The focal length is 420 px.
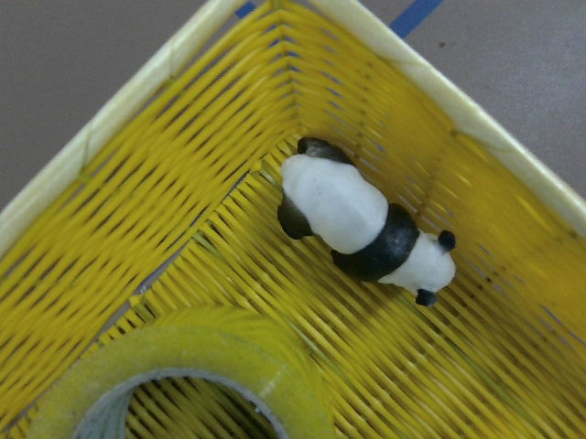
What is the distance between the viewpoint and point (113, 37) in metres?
0.214

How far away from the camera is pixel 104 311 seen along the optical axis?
19.2cm

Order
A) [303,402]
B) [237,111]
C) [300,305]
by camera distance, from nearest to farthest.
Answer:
[303,402]
[237,111]
[300,305]

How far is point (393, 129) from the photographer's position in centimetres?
16.4

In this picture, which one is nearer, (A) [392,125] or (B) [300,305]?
(A) [392,125]

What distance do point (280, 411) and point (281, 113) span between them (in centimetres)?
12.1

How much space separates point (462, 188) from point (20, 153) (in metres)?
0.209

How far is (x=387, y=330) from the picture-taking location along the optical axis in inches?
7.66

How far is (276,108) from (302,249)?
65 millimetres

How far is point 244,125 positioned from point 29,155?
11.6cm

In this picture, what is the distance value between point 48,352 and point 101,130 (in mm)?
105

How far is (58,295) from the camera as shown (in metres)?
0.168

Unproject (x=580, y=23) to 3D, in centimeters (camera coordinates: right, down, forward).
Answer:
(14.3, -9.7, 20.9)

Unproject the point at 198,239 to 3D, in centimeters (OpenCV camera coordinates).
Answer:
(-4.5, 1.0, 19.8)

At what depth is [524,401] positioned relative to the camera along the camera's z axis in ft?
0.615

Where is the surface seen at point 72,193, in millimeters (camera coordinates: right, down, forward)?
(-77, -9, 147)

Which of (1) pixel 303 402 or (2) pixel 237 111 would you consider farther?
(2) pixel 237 111

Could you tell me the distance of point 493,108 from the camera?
0.680 feet

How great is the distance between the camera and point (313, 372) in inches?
7.28

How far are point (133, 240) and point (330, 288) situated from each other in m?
0.090

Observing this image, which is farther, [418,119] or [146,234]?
[146,234]

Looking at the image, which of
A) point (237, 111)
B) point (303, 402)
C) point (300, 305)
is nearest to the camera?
point (303, 402)

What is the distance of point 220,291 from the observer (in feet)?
0.642
